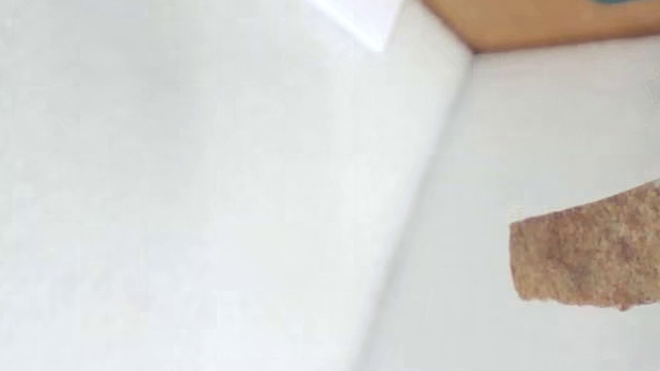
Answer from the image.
measured depth of point [438, 35] (mm) ... 621
range to point [302, 83] (mm) ... 544
depth reading for point [437, 328] (mm) ... 545
